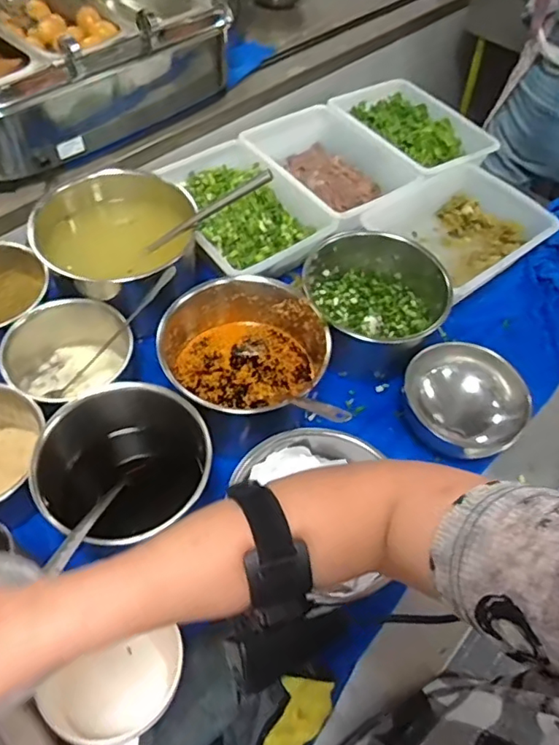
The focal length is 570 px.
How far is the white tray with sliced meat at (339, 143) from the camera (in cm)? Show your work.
Edges: (239, 135), (420, 177)
Actual span ≈ 32.0 cm
Span in pixels = sqrt((420 - 239)^2 + (177 - 135)^2) = 186 px
Depth = focal length * actual span / span in pixels = 570 * 32.0 / 186 = 98.1 cm
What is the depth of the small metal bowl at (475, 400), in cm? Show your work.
Edges: (404, 400), (532, 400)
Actual span ≈ 16.4 cm
Span in pixels = 532 - 404 = 128 px
Depth = focal length * actual span / span in pixels = 570 * 16.4 / 128 = 73.0 cm
